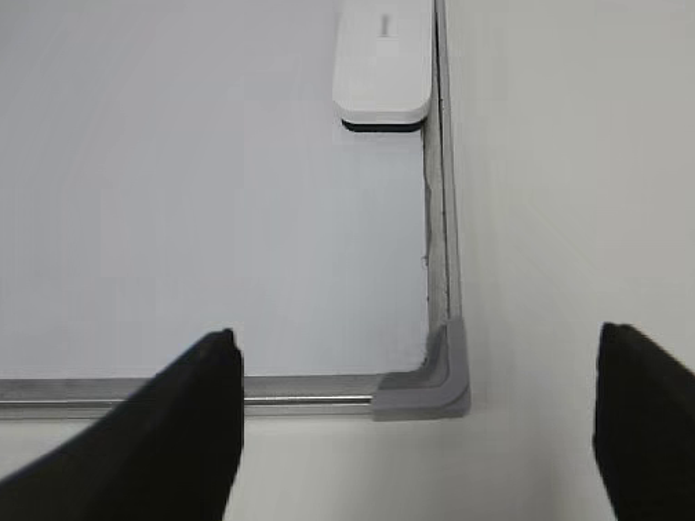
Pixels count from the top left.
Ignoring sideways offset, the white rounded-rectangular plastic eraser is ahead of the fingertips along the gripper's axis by 0.341 metres.
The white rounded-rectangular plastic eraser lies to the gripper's left.
